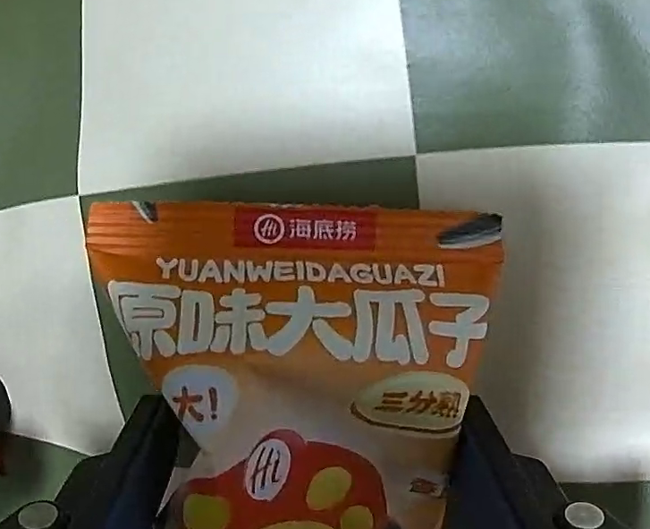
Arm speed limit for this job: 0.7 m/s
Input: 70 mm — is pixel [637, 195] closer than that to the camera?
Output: No
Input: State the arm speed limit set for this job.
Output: The arm speed limit is 0.7 m/s.
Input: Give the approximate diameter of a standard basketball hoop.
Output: About 46 cm (18 inches)
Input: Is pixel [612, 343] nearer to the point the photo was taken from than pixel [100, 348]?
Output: Yes
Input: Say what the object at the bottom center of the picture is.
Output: It is an orange snack bag with Chinese writing on it.
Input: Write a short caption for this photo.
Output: Snack packet above a checkered surface
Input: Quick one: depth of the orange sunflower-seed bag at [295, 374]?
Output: 99 mm
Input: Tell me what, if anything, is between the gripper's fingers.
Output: A printed snack packet is between the gripper's two black fingers.
